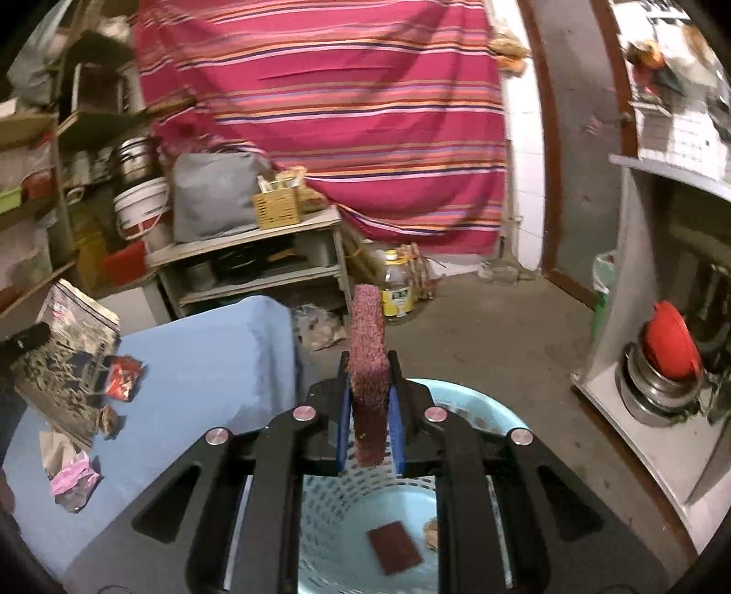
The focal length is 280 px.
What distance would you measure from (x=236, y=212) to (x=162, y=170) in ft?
1.88

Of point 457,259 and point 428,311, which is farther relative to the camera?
point 457,259

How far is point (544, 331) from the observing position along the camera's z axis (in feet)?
3.56

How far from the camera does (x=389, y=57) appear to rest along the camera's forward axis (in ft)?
3.20

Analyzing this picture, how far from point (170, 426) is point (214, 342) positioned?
0.19m

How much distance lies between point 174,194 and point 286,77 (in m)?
0.72

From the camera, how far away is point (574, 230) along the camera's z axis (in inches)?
46.07

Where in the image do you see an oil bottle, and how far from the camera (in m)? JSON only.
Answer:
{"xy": [396, 286], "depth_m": 1.263}

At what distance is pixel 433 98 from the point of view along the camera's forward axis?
1.12 meters

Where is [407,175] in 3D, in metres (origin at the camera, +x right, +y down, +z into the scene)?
(0.205, -0.567, 1.290)

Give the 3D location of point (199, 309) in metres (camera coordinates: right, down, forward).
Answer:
(-0.736, 0.079, 1.099)

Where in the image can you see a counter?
[664,448]

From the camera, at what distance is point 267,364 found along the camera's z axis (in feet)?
1.29

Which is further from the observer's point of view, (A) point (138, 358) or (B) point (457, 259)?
(B) point (457, 259)

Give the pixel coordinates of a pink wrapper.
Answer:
(73, 475)

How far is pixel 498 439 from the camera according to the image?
6.6 cm

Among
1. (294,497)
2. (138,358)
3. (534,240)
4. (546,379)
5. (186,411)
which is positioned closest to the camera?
(294,497)

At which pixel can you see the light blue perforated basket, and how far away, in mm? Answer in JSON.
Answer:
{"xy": [347, 517], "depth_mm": 322}

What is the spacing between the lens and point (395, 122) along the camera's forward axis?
116.5cm

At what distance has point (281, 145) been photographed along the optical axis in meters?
1.13

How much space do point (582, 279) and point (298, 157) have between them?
5.199ft
